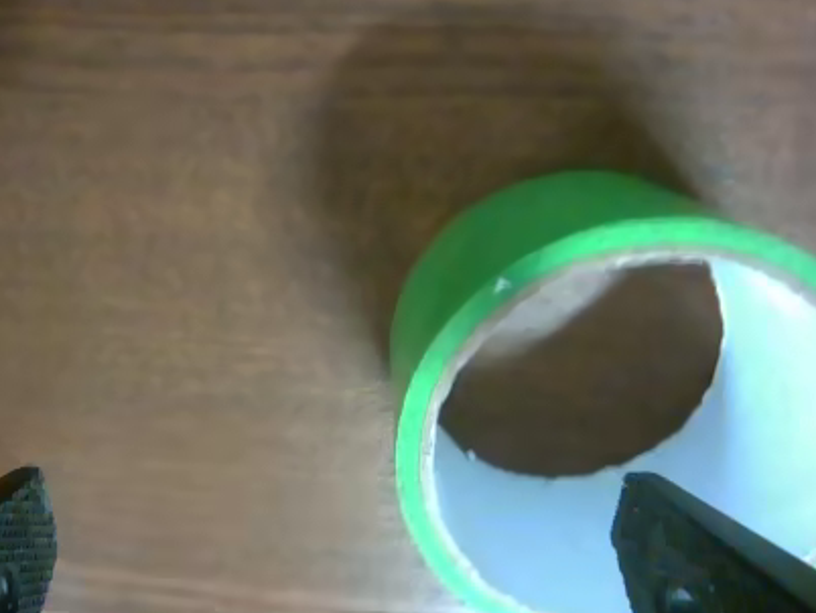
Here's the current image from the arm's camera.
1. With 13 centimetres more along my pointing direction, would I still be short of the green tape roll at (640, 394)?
no
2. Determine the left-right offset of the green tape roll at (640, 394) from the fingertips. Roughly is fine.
right 3 inches
